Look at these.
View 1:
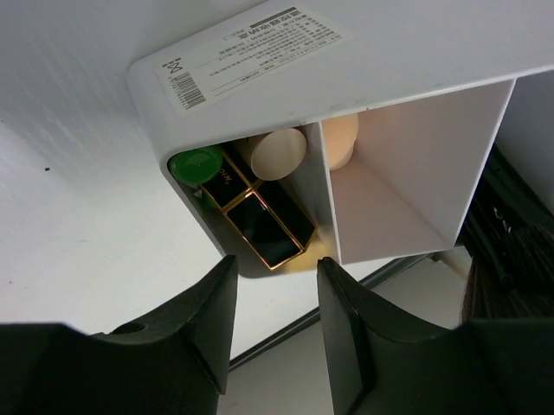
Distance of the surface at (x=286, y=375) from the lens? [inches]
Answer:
approx. 22.0 inches
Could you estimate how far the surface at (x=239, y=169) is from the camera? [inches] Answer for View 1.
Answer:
approx. 5.8 inches
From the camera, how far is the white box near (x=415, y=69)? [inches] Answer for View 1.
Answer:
approx. 4.0 inches
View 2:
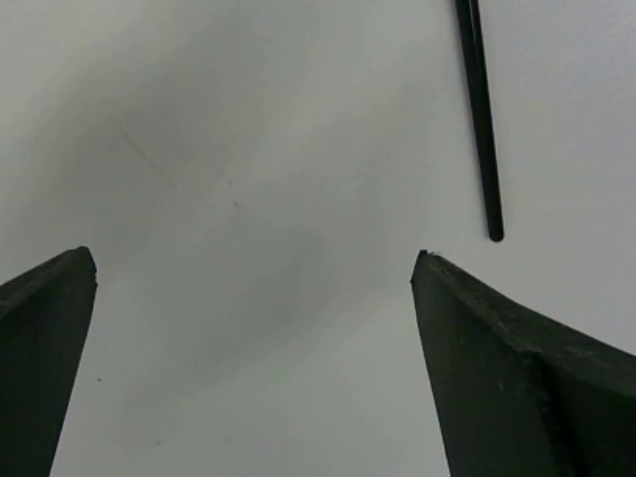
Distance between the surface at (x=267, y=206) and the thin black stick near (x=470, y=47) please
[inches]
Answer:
approx. 3.8 inches
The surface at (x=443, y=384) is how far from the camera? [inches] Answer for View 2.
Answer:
approx. 5.1 inches
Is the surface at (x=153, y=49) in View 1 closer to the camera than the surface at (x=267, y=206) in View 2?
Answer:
yep
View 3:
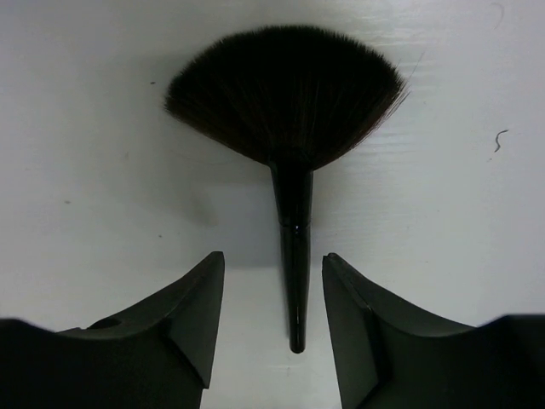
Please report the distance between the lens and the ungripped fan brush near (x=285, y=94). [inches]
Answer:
approx. 4.4 inches
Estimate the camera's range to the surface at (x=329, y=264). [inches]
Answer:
approx. 4.9 inches
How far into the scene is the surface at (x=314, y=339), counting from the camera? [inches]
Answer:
approx. 8.8 inches
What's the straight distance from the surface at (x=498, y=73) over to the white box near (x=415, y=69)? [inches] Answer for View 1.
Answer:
approx. 0.9 inches
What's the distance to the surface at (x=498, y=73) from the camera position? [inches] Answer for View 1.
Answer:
approx. 3.6 inches
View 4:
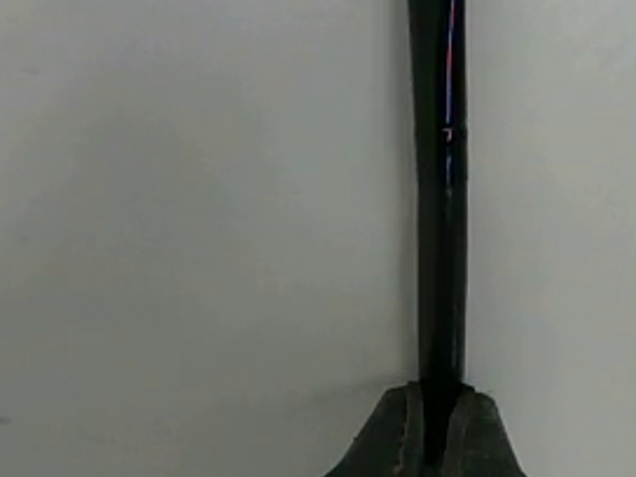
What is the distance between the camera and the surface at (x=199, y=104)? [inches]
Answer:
approx. 5.5 inches
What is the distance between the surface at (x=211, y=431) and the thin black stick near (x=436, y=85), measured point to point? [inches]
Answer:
approx. 2.7 inches
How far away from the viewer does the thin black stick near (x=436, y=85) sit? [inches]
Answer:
approx. 5.2 inches
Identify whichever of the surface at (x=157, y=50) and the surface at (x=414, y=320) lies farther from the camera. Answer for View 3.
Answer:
the surface at (x=157, y=50)
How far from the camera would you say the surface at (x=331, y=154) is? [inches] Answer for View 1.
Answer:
approx. 5.6 inches
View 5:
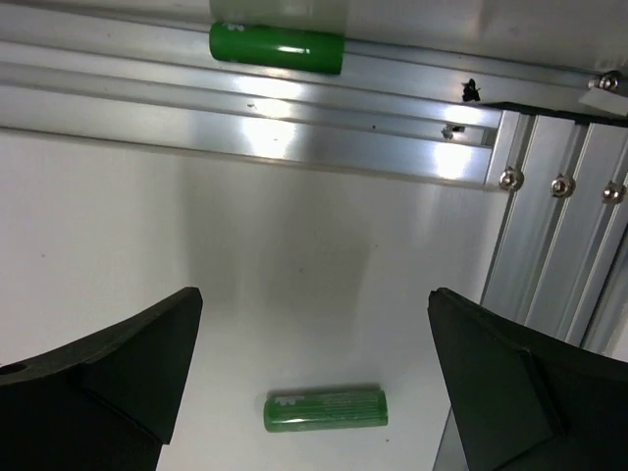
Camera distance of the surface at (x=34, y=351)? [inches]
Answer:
approx. 8.1 inches
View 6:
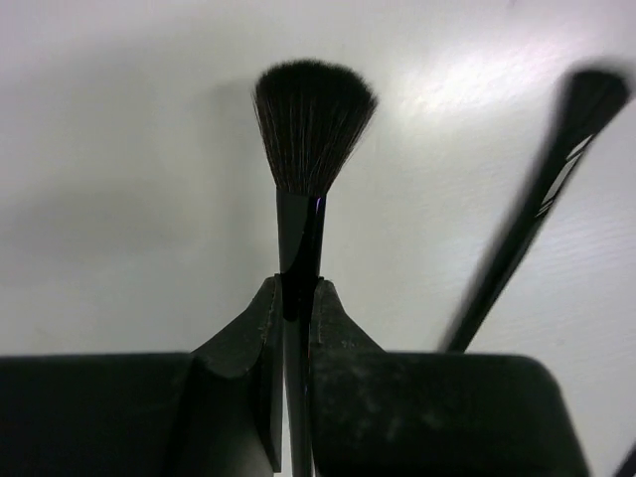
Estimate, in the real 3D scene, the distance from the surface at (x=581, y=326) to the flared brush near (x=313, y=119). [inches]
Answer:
approx. 8.0 inches
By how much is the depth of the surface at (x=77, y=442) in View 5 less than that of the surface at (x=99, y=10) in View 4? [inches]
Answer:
2.5 inches
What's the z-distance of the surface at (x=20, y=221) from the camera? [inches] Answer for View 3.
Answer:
approx. 6.3 inches
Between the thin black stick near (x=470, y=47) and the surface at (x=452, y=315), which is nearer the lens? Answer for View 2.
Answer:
the surface at (x=452, y=315)
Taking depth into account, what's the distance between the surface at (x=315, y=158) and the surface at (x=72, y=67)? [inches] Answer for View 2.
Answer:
approx. 3.8 inches
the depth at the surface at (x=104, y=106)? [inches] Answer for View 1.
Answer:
approx. 6.0 inches
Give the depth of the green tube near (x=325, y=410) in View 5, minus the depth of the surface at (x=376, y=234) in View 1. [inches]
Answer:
1.6 inches
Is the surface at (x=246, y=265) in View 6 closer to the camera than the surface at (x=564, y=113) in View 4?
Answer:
nope
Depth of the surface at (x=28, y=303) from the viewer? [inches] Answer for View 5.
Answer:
approx. 7.8 inches
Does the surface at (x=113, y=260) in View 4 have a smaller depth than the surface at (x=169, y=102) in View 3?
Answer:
nope
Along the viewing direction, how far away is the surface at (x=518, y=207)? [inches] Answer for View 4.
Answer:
approx. 5.5 inches
